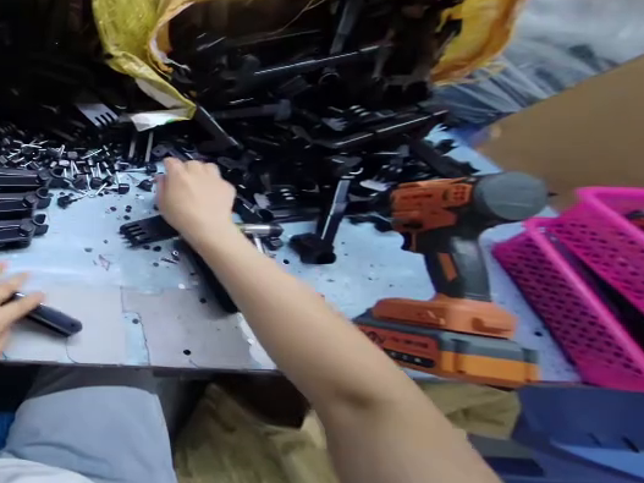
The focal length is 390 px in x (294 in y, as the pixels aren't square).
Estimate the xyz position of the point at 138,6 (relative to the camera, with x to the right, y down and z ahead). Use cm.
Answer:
(-16.1, -37.5, 45.5)

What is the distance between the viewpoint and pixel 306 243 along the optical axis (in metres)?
0.618

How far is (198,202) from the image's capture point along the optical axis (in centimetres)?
43.0

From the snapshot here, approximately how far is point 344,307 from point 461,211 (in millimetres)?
179

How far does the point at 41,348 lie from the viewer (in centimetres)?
35.0

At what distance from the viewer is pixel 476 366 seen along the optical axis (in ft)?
1.653

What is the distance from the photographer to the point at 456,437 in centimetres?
36.5

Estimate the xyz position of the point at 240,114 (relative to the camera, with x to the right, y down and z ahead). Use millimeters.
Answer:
(-72, -225, 602)

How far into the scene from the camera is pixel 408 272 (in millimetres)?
732

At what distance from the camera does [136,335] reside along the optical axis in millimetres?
428

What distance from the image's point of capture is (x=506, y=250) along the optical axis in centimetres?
83.7

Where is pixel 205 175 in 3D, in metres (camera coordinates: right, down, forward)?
(-0.088, -0.091, 0.459)

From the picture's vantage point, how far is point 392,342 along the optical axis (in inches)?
21.12
